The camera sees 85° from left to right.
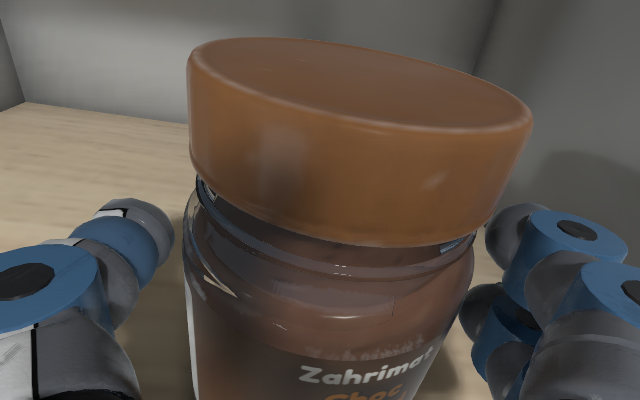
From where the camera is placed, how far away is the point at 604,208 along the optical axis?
157 mm

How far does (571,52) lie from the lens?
18.9 centimetres

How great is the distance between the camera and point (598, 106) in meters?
0.17

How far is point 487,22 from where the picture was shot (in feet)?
0.92

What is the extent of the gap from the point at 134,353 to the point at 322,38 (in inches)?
10.13

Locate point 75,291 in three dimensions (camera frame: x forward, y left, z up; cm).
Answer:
(6.9, 4.8, -1.8)

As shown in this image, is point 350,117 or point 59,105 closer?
point 350,117

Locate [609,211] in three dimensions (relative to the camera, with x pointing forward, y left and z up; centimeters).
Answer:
(15.4, -12.8, -0.5)

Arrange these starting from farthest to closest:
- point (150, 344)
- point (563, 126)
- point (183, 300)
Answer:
point (563, 126)
point (183, 300)
point (150, 344)

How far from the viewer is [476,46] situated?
11.45 inches

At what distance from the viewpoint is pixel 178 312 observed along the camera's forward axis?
0.503ft

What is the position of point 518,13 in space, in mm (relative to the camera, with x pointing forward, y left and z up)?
(243, -139, 130)

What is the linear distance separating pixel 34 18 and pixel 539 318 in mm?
387

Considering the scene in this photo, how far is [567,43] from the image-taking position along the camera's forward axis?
0.633 feet

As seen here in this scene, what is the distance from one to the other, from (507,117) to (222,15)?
27.9 cm

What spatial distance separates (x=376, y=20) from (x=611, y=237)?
25.0 cm

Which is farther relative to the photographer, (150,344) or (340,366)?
(150,344)

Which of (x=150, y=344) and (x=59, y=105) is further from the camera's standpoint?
(x=59, y=105)

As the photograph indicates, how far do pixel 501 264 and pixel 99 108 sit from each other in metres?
0.35

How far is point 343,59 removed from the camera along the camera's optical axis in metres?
0.08

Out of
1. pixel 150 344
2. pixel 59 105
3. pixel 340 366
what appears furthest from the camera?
pixel 59 105

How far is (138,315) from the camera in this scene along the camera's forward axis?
0.489 feet

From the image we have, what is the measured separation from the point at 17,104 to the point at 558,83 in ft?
1.37
